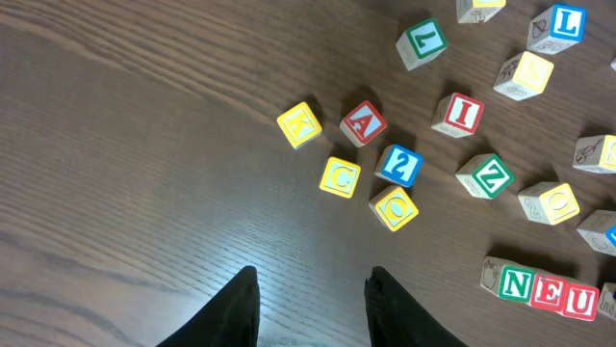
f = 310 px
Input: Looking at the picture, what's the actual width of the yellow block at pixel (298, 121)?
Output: 0.029 metres
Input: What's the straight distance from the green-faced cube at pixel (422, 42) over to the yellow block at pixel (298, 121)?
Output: 0.130 metres
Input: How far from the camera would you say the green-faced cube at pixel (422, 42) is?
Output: 0.275 metres
